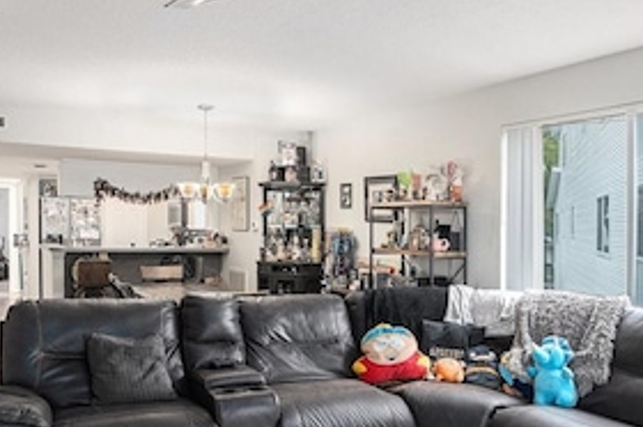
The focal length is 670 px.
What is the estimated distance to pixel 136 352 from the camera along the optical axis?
334 cm

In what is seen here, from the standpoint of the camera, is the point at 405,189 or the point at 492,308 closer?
the point at 492,308

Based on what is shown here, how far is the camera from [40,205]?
30.0ft

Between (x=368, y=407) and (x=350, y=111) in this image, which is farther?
(x=350, y=111)

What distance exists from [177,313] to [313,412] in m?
0.99

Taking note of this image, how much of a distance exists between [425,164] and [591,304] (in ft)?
8.20

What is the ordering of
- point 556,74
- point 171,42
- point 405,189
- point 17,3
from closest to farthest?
point 17,3 → point 171,42 → point 556,74 → point 405,189

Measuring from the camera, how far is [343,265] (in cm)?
673

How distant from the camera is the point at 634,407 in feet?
10.5

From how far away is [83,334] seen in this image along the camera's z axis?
338 cm

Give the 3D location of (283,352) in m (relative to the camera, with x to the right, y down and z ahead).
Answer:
(-0.23, 0.83, 3.92)

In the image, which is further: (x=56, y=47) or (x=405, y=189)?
(x=405, y=189)

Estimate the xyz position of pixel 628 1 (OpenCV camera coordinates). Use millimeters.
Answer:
(1480, -1018, 3404)

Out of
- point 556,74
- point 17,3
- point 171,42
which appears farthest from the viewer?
point 556,74

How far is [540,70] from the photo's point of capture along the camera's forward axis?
4838 millimetres

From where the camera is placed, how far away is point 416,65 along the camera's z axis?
4675mm

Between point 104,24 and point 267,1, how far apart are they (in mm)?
978

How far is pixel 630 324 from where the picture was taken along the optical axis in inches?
138

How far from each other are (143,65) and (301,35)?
1.29 m

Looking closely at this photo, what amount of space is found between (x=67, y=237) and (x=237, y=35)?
561 centimetres

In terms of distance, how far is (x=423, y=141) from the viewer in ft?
19.8

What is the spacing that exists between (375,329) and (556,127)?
214cm

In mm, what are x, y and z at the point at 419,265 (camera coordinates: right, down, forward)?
(849, 468, 5921)
